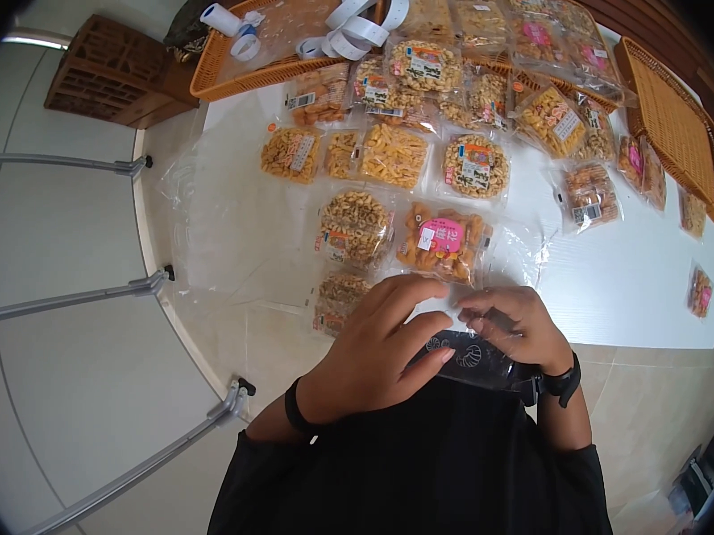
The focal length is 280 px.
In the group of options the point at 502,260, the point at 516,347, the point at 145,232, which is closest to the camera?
the point at 516,347

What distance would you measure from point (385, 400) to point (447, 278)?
14.5 cm

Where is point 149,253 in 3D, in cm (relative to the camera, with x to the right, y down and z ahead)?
(-136.0, -10.9, 142.5)

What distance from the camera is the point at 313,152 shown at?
0.301 meters

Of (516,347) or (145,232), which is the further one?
(145,232)

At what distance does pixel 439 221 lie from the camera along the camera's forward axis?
269 mm

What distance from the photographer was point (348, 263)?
1.006 ft

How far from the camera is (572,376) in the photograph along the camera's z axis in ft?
0.750

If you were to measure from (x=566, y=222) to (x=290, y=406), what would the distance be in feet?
1.289

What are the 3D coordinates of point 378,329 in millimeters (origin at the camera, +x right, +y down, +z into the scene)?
(16, 46, 202)

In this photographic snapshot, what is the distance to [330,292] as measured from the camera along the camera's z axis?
12.10 inches

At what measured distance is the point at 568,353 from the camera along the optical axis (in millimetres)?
237

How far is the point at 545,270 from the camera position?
0.282m

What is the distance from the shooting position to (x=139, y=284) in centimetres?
133.3

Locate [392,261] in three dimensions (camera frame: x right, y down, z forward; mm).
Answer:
(38, -6, 298)

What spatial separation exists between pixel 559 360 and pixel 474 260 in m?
0.156

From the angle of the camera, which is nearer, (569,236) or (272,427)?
(569,236)

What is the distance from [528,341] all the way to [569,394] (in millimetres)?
102

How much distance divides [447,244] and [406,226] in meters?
0.051

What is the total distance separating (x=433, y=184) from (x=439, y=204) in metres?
0.032

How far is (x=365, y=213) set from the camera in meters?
0.297

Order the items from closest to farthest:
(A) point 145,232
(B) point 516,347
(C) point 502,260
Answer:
(B) point 516,347, (C) point 502,260, (A) point 145,232

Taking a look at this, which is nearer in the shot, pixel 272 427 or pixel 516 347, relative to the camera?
pixel 516 347
